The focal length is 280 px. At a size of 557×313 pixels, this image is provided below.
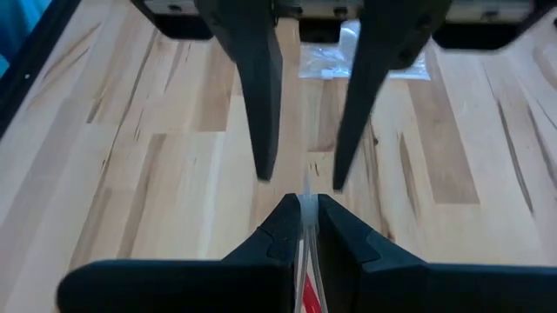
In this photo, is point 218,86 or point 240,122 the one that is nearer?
point 240,122

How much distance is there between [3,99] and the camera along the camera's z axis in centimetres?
35.3

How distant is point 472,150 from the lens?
302mm

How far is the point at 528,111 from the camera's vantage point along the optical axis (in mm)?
321

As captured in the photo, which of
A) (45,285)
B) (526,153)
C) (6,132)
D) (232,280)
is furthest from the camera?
(6,132)

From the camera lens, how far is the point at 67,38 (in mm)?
422

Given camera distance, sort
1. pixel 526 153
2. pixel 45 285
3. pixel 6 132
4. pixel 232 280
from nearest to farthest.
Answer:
pixel 232 280 → pixel 45 285 → pixel 526 153 → pixel 6 132

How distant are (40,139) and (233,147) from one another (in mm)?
237

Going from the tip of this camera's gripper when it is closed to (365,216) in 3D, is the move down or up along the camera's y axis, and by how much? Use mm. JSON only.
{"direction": "down", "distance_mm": 37}

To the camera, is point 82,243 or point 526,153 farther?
point 526,153

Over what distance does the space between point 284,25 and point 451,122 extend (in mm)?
261

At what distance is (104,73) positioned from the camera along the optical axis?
0.384m

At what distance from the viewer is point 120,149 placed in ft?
1.063

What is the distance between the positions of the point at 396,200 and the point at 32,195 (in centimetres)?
38.5

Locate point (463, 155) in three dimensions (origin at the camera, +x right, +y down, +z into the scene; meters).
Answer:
(0.195, -0.004, 0.300)

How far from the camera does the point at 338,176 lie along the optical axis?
111 mm

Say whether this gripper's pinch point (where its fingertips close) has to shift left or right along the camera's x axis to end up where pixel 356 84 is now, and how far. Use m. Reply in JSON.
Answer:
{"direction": "right", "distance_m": 0.019}

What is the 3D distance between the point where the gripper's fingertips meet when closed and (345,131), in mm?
33

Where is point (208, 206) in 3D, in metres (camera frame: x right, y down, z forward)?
(-0.074, 0.048, 0.287)

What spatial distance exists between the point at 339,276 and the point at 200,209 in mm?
238

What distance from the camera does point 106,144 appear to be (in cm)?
32.8

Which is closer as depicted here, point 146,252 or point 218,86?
point 146,252

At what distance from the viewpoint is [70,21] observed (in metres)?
0.441

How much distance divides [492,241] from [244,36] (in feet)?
0.931

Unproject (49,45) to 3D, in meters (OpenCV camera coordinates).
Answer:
(-0.340, -0.167, 0.409)

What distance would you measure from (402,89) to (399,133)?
0.218ft

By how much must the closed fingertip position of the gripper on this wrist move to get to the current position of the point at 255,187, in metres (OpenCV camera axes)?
(-0.037, 0.010, 0.185)
